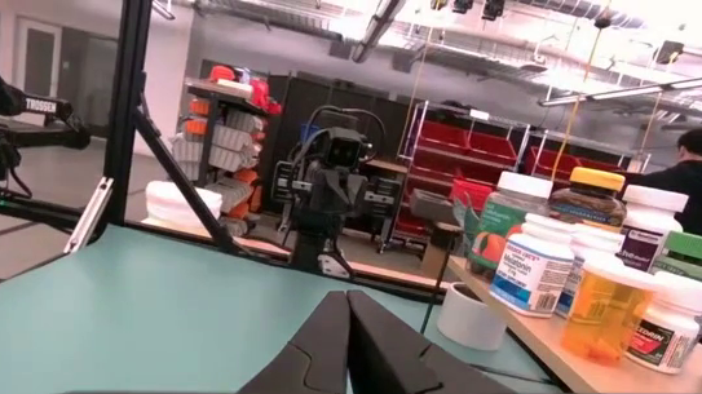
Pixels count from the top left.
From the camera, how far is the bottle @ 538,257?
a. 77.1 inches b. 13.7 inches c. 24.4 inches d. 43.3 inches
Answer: b.
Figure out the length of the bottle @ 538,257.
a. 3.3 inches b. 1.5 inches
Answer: a.
